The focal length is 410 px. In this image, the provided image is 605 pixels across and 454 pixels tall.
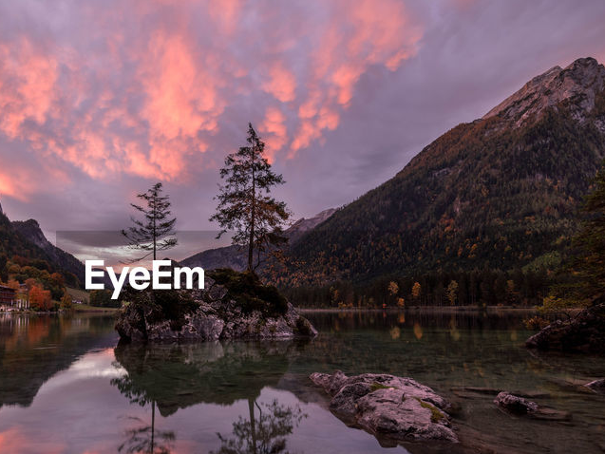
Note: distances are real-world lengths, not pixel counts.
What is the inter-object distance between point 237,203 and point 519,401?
85.4 feet

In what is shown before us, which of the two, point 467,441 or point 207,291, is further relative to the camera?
point 207,291

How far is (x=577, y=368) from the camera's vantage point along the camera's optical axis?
18.5 m

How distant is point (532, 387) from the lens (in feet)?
47.3

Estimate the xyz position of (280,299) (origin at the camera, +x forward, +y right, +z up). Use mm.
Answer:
(34064, -2346, -6457)

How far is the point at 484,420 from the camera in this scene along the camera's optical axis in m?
10.4

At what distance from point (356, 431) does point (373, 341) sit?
2280cm

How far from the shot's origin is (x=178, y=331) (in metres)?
29.3

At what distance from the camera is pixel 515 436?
9.12m

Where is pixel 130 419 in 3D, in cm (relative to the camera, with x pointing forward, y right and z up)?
(927, -448, -497)

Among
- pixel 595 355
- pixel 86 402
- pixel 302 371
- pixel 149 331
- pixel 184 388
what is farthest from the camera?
pixel 149 331

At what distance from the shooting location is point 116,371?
628 inches

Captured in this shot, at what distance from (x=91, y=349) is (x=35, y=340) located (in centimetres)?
1024

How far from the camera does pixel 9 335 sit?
34.5 m

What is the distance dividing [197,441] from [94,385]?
301 inches

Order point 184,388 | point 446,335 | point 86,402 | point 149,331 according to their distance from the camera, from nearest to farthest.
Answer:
point 86,402 < point 184,388 < point 149,331 < point 446,335

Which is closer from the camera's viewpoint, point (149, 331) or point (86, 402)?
point (86, 402)

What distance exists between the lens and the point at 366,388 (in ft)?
39.2

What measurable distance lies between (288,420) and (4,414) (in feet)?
24.7

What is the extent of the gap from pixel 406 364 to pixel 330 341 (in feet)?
40.4

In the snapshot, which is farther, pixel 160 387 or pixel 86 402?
pixel 160 387

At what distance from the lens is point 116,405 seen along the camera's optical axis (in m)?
10.6

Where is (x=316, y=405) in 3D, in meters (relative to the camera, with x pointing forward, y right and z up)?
(11.50, 0.27, -5.29)
